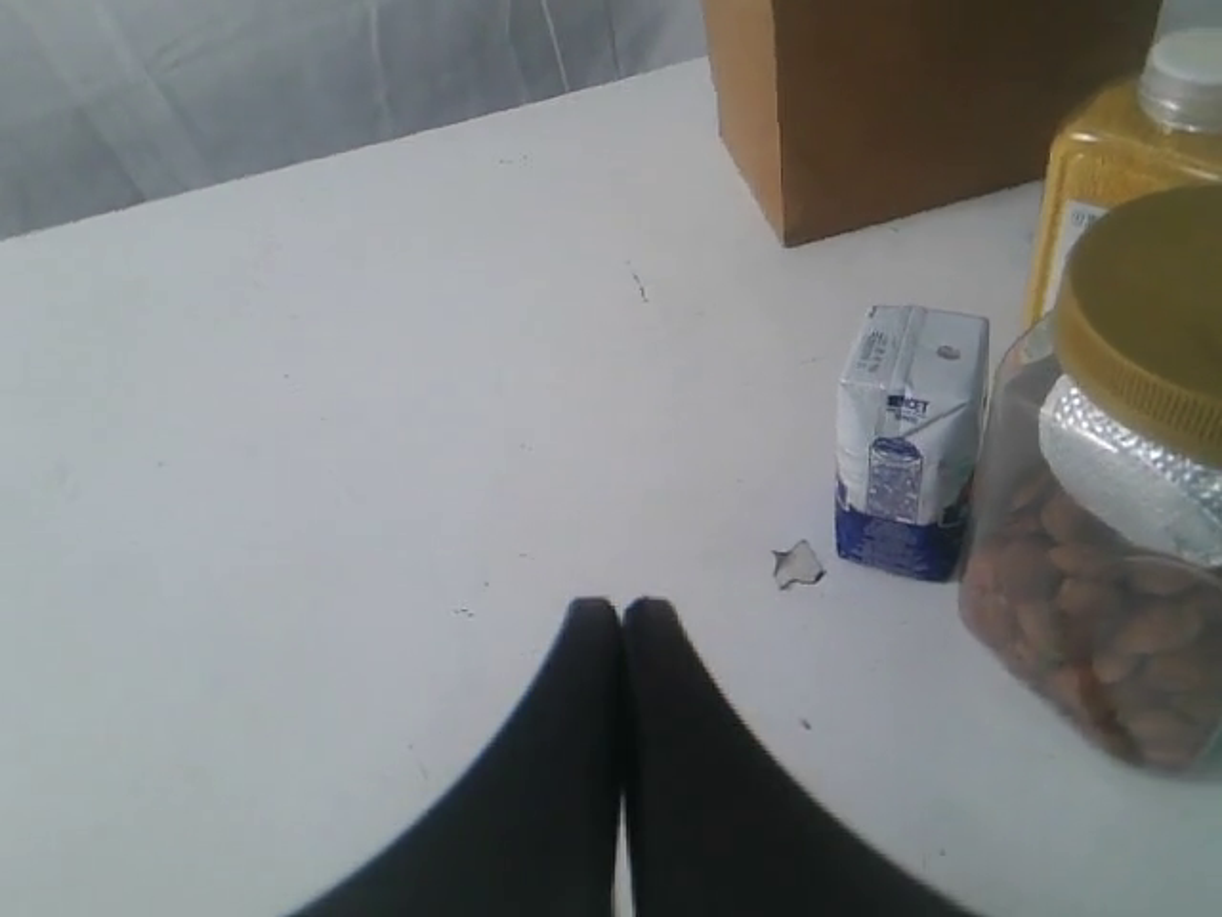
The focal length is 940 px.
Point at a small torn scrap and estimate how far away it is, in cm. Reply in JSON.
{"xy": [797, 562], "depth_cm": 38.5}
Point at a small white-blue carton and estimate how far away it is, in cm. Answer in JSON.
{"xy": [911, 446], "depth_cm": 32.1}
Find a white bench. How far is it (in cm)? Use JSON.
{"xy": [346, 383], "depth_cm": 51.5}
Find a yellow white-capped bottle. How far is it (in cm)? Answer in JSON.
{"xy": [1117, 172], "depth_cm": 34.5}
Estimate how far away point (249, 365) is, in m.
0.542
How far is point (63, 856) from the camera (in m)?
0.343
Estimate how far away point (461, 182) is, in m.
0.656
